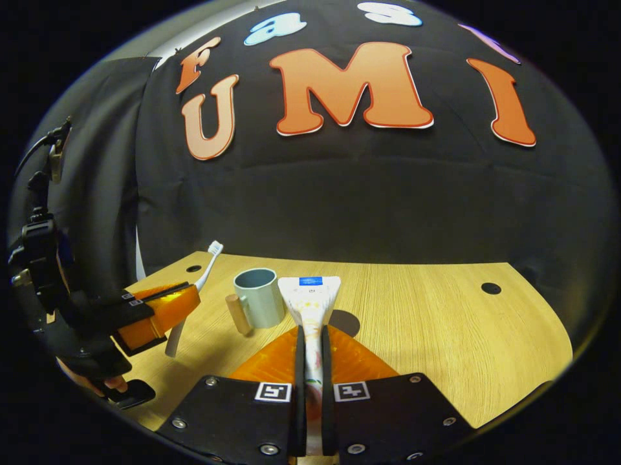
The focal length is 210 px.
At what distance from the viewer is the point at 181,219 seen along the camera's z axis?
27.29 inches

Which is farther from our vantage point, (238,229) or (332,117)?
(238,229)

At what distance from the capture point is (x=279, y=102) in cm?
41.2

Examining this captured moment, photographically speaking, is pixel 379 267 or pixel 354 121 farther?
pixel 379 267

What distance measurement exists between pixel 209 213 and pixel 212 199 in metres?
0.060

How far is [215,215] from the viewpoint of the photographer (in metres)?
0.635

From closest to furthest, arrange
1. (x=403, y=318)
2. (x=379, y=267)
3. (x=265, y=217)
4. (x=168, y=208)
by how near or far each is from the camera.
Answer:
(x=403, y=318)
(x=379, y=267)
(x=265, y=217)
(x=168, y=208)

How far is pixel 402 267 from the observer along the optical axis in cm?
47.1

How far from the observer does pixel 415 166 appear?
373mm

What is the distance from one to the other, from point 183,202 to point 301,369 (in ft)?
2.616

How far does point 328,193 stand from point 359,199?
0.247 feet

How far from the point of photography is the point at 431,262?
0.456 m

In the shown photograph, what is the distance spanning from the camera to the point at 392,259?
1.607 feet

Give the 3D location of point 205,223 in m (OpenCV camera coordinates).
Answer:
(-0.373, -0.040, 0.670)

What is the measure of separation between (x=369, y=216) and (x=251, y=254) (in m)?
0.388

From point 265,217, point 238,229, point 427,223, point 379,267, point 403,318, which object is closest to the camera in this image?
point 403,318

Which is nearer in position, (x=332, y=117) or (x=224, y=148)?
(x=332, y=117)

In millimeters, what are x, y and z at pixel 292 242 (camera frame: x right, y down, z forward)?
(-51, 31, 567)

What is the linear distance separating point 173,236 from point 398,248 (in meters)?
0.806

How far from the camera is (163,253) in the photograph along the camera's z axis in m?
0.742

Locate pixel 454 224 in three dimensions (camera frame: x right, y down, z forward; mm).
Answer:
(329, -24, 392)

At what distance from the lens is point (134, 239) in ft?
2.279

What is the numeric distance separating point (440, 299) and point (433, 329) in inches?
3.69
